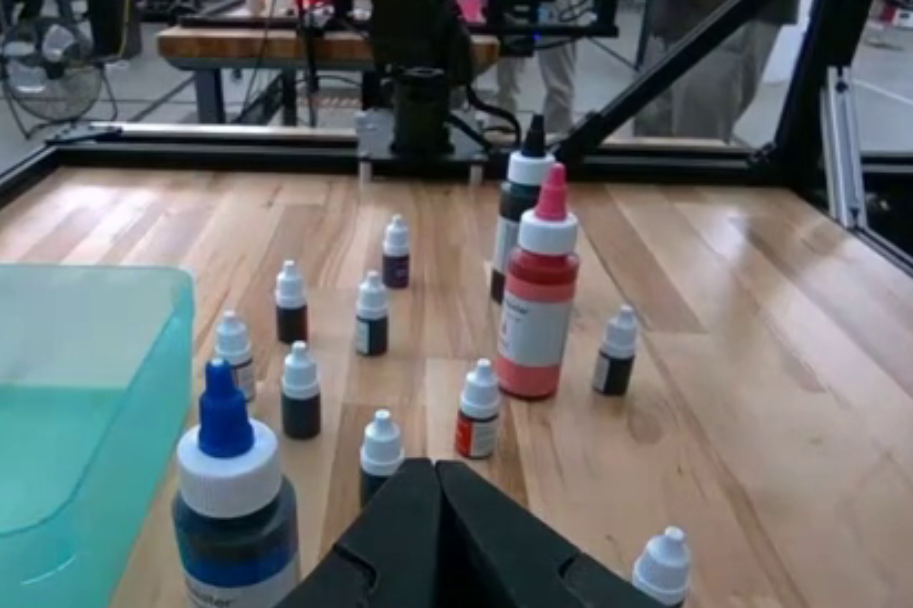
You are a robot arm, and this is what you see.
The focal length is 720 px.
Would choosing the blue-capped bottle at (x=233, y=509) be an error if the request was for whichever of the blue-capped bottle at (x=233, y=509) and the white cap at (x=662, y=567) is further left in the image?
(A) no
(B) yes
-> A
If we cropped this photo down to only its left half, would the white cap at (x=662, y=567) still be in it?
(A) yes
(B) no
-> B
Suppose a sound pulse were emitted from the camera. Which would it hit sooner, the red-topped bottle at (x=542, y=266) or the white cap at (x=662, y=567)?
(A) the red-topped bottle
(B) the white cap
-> B
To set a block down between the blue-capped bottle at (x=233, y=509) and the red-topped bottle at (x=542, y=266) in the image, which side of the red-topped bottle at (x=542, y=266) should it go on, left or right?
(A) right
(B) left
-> B
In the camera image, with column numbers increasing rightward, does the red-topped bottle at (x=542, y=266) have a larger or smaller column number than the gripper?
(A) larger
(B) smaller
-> A
